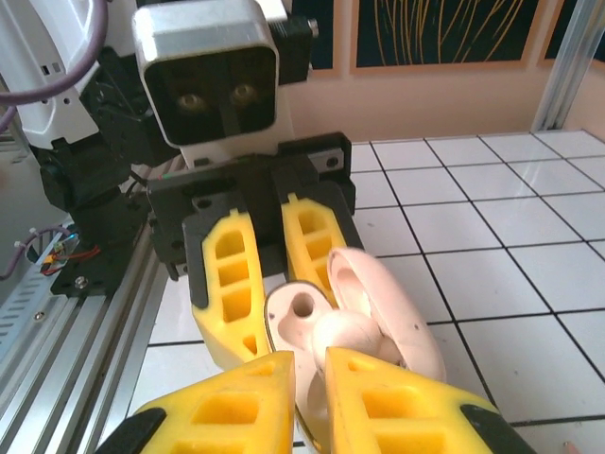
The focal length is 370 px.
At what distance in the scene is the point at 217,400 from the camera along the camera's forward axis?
70 millimetres

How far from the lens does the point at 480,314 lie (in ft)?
1.216

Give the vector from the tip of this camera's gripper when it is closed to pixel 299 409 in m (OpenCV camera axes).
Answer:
(-0.003, 0.013, 0.006)

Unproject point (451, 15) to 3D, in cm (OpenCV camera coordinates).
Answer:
(25.6, -37.0, 63.5)

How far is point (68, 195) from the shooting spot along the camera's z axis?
38.8 cm

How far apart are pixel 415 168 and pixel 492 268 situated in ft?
0.760

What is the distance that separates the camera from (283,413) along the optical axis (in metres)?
0.064

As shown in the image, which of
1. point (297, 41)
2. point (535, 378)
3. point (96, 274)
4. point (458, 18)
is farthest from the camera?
point (458, 18)

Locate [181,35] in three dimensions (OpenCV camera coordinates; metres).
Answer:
(-0.035, -0.056, 0.107)

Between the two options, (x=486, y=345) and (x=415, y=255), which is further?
(x=415, y=255)

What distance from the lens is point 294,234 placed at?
142 millimetres

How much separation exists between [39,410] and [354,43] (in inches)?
26.26

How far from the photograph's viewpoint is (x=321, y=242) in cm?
14.1

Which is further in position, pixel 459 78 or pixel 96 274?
pixel 459 78

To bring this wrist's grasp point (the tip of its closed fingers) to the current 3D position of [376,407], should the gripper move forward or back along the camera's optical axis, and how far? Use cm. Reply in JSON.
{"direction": "back", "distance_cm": 2.2}

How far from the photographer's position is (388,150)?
25.73 inches

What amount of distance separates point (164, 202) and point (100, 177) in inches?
11.33

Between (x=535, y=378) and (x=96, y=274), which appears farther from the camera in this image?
(x=96, y=274)

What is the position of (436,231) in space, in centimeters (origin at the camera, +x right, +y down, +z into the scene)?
(17.1, 0.0, 47.4)

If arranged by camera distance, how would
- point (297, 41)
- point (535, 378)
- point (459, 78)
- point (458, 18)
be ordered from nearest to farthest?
point (297, 41), point (535, 378), point (458, 18), point (459, 78)

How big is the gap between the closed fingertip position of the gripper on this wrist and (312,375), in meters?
0.009

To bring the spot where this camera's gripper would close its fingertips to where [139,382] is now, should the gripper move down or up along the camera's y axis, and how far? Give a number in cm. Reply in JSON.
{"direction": "down", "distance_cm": 9.9}

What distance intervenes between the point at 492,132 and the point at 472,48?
0.180 metres

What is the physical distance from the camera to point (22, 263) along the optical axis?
455mm

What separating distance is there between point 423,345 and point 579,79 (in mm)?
825

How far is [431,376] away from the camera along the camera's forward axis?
8.8cm

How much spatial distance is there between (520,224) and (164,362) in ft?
1.473
